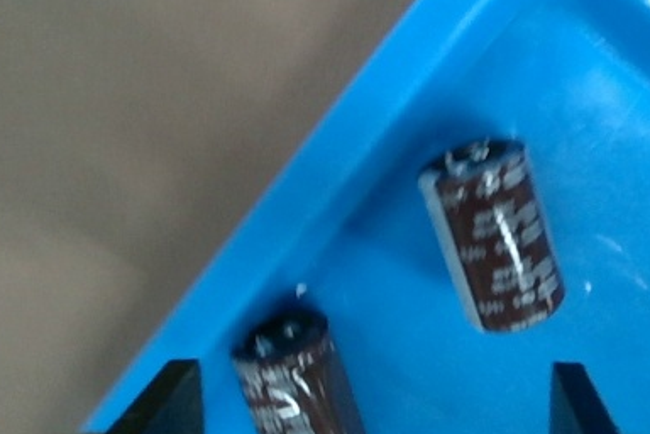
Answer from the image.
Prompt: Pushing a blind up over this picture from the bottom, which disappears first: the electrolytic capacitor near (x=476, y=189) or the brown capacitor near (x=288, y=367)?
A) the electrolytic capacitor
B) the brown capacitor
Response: B)

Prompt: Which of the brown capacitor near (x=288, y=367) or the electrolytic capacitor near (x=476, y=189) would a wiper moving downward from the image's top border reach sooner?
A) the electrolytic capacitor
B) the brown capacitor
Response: A)

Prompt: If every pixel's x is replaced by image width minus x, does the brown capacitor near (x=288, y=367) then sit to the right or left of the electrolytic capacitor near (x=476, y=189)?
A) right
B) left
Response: A)

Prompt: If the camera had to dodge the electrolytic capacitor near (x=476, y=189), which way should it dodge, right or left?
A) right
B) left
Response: B)

